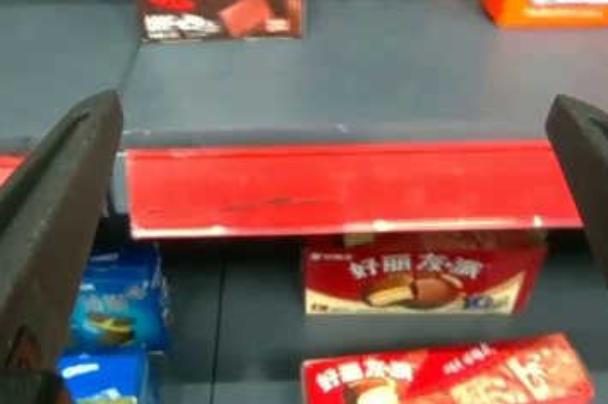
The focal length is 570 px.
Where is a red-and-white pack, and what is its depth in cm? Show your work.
Position in the image: (516, 382)
Opposite edges: (302, 380), (588, 380)
Size in pixels = 588 − 302 = 286 px
Real size ≈ 24.0 cm
Distance from the camera = focal length × real size ÷ size in pixels = 570 × 24.0 ÷ 286 = 47.8 cm
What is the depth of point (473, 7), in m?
0.349
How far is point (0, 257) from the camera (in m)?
0.079
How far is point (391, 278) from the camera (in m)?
0.612
